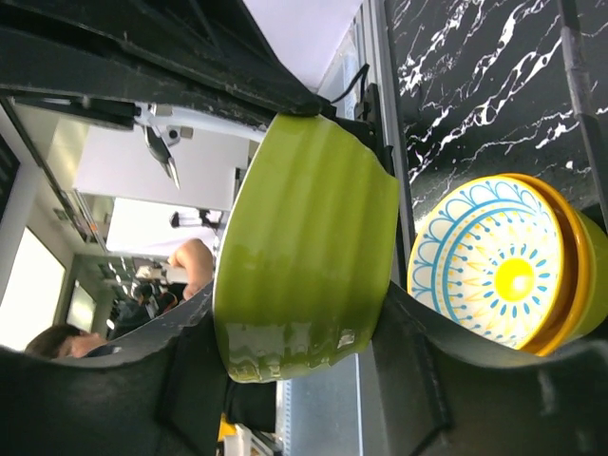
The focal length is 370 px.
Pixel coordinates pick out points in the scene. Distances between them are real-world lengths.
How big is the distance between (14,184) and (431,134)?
4.43 m

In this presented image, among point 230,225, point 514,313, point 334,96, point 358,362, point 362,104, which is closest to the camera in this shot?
point 230,225

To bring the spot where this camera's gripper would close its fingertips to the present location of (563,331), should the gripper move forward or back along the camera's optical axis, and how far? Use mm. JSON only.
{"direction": "forward", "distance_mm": 45}

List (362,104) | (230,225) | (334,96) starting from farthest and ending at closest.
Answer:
1. (334,96)
2. (362,104)
3. (230,225)

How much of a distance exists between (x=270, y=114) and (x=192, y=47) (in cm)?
3.1

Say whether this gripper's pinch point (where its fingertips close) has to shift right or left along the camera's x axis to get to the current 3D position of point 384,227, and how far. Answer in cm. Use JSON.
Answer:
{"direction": "right", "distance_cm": 2.6}

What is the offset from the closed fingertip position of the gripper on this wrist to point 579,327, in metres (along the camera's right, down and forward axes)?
(0.150, 0.033, 0.051)

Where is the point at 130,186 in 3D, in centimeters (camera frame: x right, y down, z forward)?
(-110.7, -28.4, 231.4)

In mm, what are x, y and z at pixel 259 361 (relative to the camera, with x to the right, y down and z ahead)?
(-15, 39, 113)

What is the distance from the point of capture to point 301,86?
0.13 metres

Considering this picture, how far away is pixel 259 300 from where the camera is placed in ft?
0.33

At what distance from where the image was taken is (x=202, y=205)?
2.46 meters

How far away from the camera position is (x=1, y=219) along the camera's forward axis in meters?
3.50

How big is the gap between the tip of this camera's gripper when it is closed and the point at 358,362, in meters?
0.43

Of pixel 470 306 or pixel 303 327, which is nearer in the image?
pixel 303 327

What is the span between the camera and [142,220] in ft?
10.93

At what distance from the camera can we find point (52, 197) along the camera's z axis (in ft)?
14.57

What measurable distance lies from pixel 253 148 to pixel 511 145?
252.2 centimetres

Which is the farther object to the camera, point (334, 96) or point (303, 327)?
point (334, 96)

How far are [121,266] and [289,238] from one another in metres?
5.85

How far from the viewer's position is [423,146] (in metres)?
0.46

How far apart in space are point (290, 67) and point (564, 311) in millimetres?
788

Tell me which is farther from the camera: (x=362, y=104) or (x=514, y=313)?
(x=362, y=104)

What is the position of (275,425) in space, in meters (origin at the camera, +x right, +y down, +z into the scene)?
(-0.087, 0.511, 0.979)

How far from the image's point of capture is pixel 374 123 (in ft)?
1.87

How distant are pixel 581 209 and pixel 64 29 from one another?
314 millimetres

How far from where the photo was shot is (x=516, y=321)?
248 mm
